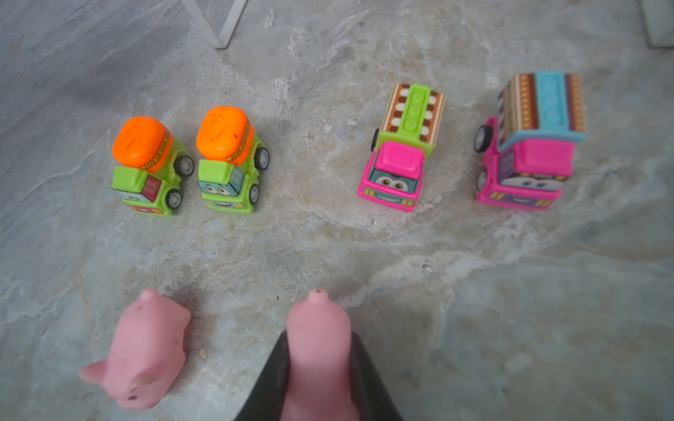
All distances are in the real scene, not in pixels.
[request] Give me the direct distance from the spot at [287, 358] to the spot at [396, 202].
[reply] approx. 0.081 m
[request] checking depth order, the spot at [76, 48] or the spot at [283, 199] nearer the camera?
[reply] the spot at [283, 199]
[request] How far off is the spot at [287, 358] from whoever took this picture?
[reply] approx. 0.078 m
